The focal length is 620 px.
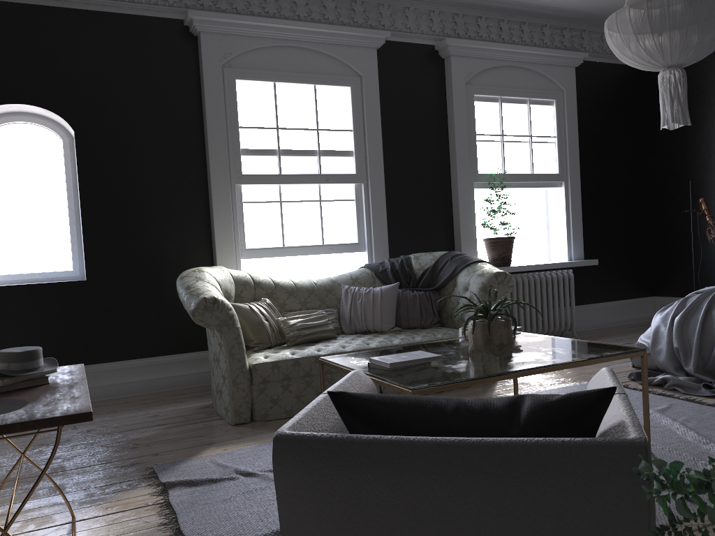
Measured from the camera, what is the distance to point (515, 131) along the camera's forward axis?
7.39m

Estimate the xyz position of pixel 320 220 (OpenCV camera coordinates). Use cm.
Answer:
(-38, -61, 639)

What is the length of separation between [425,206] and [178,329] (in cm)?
300

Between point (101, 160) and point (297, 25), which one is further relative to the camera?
point (297, 25)

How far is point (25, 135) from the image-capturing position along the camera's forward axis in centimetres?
557

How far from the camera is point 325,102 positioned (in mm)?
6341

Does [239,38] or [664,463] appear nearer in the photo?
[664,463]

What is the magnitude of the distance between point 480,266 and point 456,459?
14.9ft

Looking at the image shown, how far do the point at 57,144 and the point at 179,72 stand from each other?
1.30m

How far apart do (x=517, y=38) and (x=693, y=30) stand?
156 inches

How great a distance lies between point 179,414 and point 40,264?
6.77ft

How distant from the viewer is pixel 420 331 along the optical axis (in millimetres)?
5484

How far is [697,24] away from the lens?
368 centimetres

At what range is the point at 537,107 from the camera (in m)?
7.52

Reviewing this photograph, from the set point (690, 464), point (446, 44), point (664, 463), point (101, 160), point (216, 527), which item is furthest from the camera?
point (446, 44)

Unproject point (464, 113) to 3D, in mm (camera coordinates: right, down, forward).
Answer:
(1213, -1891, 7008)

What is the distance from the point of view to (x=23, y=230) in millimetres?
5572

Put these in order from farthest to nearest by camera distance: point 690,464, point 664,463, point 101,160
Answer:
point 101,160 > point 690,464 > point 664,463

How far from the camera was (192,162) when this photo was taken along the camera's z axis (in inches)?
231

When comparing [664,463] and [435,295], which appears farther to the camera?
[435,295]

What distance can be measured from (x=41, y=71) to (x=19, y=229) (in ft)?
4.60

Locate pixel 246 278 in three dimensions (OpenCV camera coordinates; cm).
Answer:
(-97, -2, 541)

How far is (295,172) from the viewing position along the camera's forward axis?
245 inches
